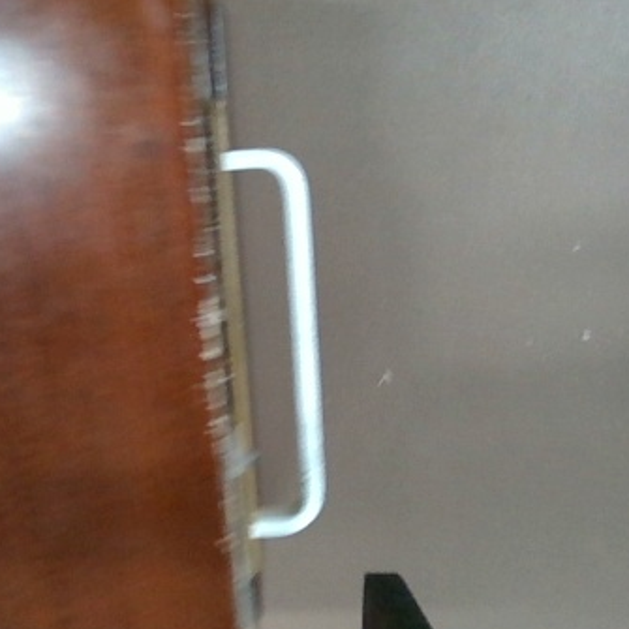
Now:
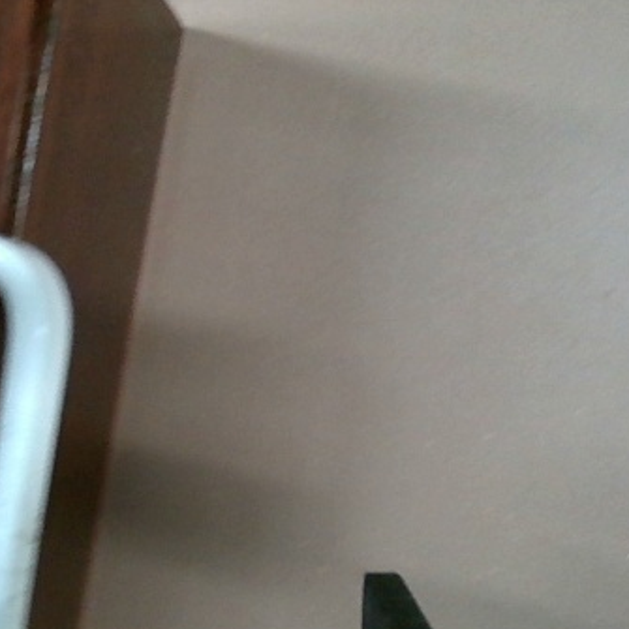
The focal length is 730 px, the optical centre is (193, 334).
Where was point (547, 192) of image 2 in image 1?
[479, 45]
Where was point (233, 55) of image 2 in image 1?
[260, 5]
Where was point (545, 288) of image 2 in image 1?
[491, 105]
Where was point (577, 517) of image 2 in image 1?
[539, 236]
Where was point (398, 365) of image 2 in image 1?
[414, 177]
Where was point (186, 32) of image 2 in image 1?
out of view
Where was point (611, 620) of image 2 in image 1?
[570, 290]
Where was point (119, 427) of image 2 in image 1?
[246, 270]
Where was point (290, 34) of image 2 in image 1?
out of view
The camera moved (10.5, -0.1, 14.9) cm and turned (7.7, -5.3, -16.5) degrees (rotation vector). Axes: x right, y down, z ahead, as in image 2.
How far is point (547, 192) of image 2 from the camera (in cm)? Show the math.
Match in image 1: (479, 45)
Lens distortion: small
Without the rotation = (479, 45) rotated by (-7.7, 5.3, 16.5) degrees = (606, 244)
Disparity in x = 606 - 547 = 59 px
Pixels from centre = 606 - 193 = 413 px
Depth = (focal length * move right - pixels from centre * move ahead) / disparity = (730 * 10.5 - 413 * 14.9) / 59 = (7665 - 6153.7) / 59 = 1511.3 / 59 = 25.6 cm
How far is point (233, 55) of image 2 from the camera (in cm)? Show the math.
Match in image 1: (260, 5)
Lens distortion: small
Without the rotation = (260, 5) rotated by (-7.7, 5.3, 16.5) degrees = (398, 151)
Disparity in x = 398 - 233 = 165 px
Pixels from centre = 398 - 193 = 205 px
Depth = (focal length * move right - pixels from centre * move ahead) / disparity = (730 * 10.5 - 205 * 14.9) / 165 = (7665 - 3054.5) / 165 = 4610.5 / 165 = 27.9 cm
